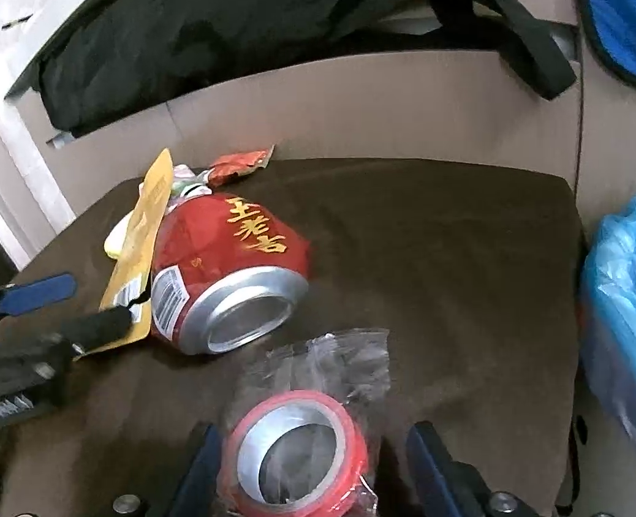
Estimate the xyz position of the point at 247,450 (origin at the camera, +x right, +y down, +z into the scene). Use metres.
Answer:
(-0.025, 0.067, 0.120)

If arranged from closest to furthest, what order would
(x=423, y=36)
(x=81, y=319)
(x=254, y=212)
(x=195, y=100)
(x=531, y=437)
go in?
(x=531, y=437), (x=81, y=319), (x=254, y=212), (x=423, y=36), (x=195, y=100)

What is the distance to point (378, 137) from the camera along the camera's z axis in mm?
331

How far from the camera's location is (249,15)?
28.7 cm

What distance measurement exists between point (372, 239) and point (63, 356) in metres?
0.186

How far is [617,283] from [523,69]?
0.157 m

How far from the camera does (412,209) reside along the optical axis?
0.840 ft

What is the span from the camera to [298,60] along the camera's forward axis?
0.317m

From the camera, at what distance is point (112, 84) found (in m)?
0.412

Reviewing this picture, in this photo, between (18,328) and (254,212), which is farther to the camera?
(18,328)

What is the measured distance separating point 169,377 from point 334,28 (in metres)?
0.291

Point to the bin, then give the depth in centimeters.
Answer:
[622,296], 14.3 centimeters

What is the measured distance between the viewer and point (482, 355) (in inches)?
5.97

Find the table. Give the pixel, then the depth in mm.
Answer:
(439,259), 210 mm

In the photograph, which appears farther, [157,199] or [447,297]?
[157,199]

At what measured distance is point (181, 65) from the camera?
1.148 ft

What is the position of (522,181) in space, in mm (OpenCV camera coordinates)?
(159, -67, 263)

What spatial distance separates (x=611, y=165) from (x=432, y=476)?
0.284 metres

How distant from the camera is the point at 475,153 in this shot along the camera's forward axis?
0.293m
